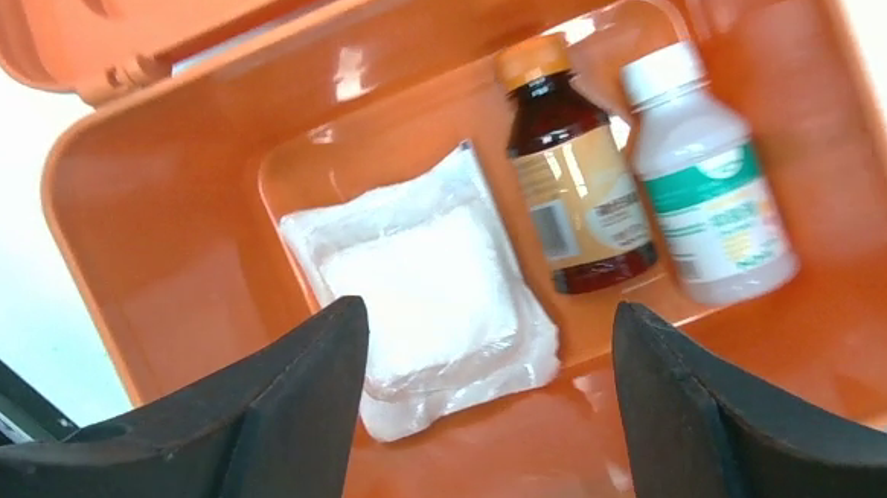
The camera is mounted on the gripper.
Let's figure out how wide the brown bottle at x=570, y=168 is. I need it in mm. approx. 38 millimeters
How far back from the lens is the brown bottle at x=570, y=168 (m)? approx. 0.247 meters
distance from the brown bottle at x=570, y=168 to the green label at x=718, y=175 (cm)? approx. 5.4 centimeters
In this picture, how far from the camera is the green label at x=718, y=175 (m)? approx. 0.243 meters
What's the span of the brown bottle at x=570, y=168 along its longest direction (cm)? approx. 9.8 centimeters
